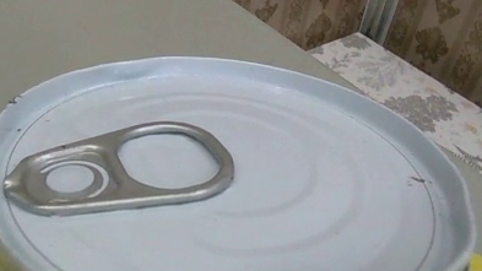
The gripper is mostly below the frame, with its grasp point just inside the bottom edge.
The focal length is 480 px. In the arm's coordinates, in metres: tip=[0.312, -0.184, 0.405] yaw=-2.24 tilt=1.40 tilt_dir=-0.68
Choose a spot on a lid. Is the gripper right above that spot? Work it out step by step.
Lid: pixel (308, 251)
Going straight down, the gripper lands at: (205, 267)
Error right in the image: about 0.011 m
Error up in the image: about -0.018 m (as if seen from straight overhead; perspective puts the point's pixel above the landing spot)
Image right, in the arm's axes = (cos(yaw), sin(yaw)) = (cos(-2.24), sin(-2.24)) = (-0.620, -0.784)
Image up, in the arm's axes = (-sin(yaw), cos(yaw)) = (0.784, -0.620)
Move = error right * image right + error up * image up = 0.011 * (-0.620, -0.784) + (-0.018) * (0.784, -0.620) = (-0.021, 0.003) m
Target = tip + move = (0.312, -0.184) + (-0.021, 0.003) = (0.291, -0.181) m
Distance to move = sqrt((-0.021)^2 + 0.003^2) = 0.021 m
Lined up (within 0.02 m)? 0.021 >= 0.02, so no
